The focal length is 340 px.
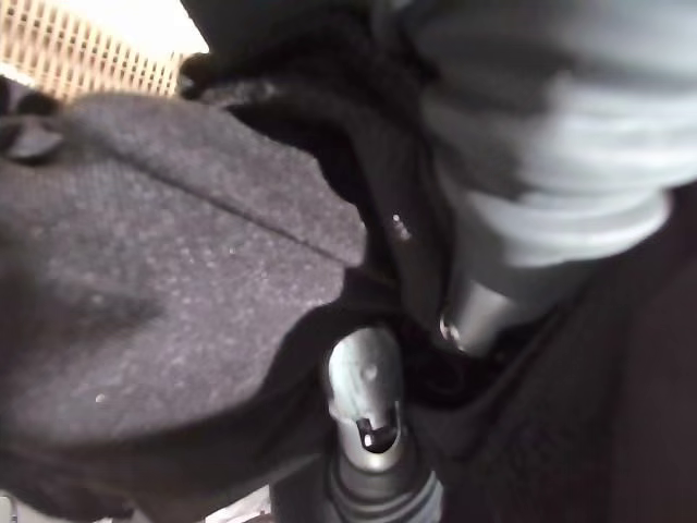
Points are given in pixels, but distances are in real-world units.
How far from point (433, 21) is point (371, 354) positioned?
0.225 ft

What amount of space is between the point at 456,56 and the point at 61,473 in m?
0.116

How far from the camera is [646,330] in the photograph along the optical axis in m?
0.075

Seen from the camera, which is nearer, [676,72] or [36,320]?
[676,72]

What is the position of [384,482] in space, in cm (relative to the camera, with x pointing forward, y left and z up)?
(10.7, -0.9, -6.2)

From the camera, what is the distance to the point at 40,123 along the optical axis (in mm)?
69

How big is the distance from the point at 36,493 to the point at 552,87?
0.144 meters

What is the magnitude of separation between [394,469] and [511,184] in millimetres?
87

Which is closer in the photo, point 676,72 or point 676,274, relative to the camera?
point 676,72

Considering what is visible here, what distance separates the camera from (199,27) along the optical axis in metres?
0.075

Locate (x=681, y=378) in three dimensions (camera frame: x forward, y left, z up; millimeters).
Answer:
(78, -74, -22)

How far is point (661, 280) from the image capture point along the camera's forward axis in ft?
0.238

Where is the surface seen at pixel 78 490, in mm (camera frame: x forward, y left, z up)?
(102, 83, -63)

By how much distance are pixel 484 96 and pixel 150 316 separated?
0.252 feet

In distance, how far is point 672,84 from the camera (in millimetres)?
42

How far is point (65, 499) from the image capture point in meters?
0.099

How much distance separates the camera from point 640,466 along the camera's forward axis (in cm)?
7.1

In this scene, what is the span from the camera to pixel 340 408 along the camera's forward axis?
8.9 centimetres

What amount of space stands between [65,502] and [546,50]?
0.512 feet

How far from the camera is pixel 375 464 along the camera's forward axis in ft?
0.347
